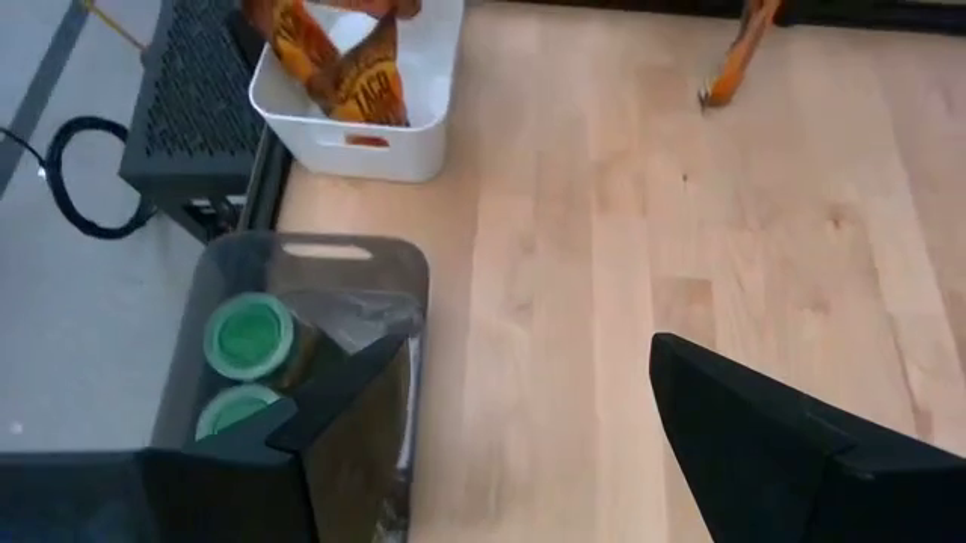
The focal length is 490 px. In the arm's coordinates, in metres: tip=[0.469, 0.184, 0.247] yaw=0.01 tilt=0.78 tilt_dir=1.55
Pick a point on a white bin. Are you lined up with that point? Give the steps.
White bin: at (408, 160)
Where the gripper would land, going straight down: (493, 453)
Error right in the image ~ -0.065 m
Error up in the image ~ 0.204 m
Image right, in the arm's axes = (cos(yaw), sin(yaw)) = (cos(0.01), sin(0.01)) = (1.000, 0.010)
Image up, in the arm's axes = (-sin(yaw), cos(yaw)) = (-0.010, 1.000)
Move = error right * image right + error up * image up = -0.065 * (1.000, 0.010) + 0.204 * (-0.010, 1.000) = (-0.067, 0.203) m
Goal = tip + move = (0.469, 0.184) + (-0.067, 0.203) = (0.402, 0.387) m
Length of the move = sqrt((-0.067)**2 + 0.203**2) = 0.214 m
Lined up (within 0.02 m)? 0.214 >= 0.02, so no
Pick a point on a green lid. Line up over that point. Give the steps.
Green lid: at (249, 332)
Where the gripper would land, going straight down: (493, 453)
Error right in the image ~ -0.126 m
Error up in the image ~ 0.047 m
Image right, in the arm's axes = (cos(yaw), sin(yaw)) = (cos(0.01), sin(0.01)) = (1.000, 0.010)
Image up, in the arm's axes = (-sin(yaw), cos(yaw)) = (-0.010, 1.000)
Move = error right * image right + error up * image up = -0.126 * (1.000, 0.010) + 0.047 * (-0.010, 1.000) = (-0.126, 0.046) m
Goal = tip + move = (0.469, 0.184) + (-0.126, 0.046) = (0.343, 0.230) m
Length of the move = sqrt((-0.126)**2 + 0.046**2) = 0.134 m
Lined up before the move (within 0.02 m)? 0.134 >= 0.02, so no
